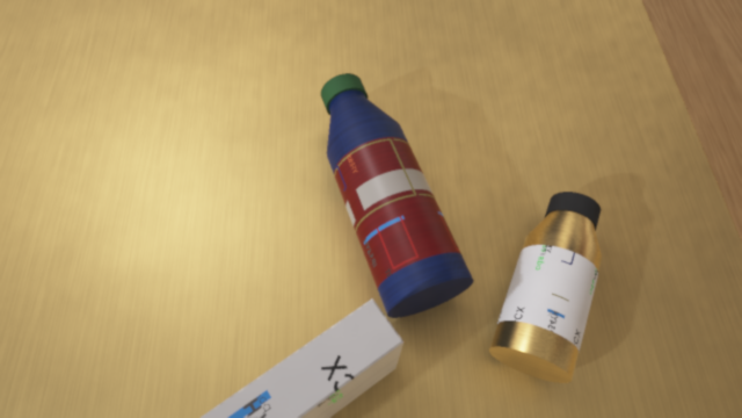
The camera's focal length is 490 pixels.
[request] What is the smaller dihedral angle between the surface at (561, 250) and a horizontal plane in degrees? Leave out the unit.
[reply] 13
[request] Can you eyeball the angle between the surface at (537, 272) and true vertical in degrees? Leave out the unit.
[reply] 53
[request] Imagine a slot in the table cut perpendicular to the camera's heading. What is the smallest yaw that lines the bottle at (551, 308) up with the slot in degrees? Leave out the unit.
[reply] 66
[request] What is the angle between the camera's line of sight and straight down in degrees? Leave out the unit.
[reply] 26
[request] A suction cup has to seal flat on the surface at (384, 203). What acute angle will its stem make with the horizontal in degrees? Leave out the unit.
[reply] 71
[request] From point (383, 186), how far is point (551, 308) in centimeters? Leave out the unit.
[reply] 11.0
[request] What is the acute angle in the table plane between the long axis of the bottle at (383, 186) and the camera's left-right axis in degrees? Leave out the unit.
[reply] 70
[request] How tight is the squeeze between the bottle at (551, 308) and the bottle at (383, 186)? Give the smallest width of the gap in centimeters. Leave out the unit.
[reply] 2.0
